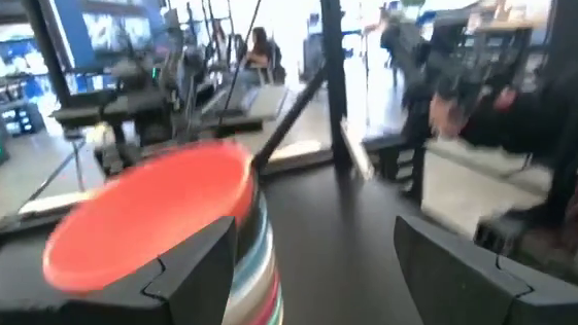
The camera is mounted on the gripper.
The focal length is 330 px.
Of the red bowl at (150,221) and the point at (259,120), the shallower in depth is the red bowl at (150,221).
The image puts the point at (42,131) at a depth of 4893 millimeters.
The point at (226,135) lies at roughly 1044 millimeters from the camera.
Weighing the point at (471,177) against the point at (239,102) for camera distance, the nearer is the point at (239,102).
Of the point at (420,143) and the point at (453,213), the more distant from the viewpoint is the point at (453,213).
